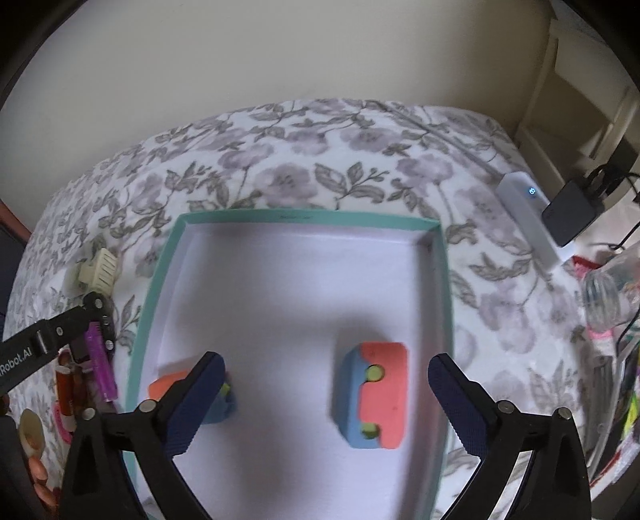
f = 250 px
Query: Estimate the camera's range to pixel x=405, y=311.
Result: Looks like 17.6 centimeters.
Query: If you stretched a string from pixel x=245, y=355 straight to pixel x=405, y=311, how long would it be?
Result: It comes to 12.3 centimeters.
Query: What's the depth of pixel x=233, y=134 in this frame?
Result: Looks like 29.2 centimeters.
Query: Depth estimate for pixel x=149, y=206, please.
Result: It's 25.2 centimeters away.
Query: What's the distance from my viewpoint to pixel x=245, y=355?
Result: 17.0 centimeters.
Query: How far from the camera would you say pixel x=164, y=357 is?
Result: I'd say 17.2 centimeters.
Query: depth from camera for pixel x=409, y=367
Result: 15.9 centimeters, roughly.
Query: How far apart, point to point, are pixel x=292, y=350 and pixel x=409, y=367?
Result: Looks like 8.4 centimeters.
